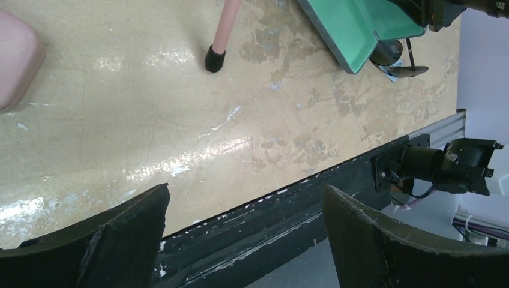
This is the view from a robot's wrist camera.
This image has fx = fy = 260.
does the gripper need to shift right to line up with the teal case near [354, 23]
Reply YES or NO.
YES.
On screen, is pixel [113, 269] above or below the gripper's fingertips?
Below.
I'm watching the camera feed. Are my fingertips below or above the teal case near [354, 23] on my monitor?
Below.
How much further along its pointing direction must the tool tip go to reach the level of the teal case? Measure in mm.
Around 288 millimetres.
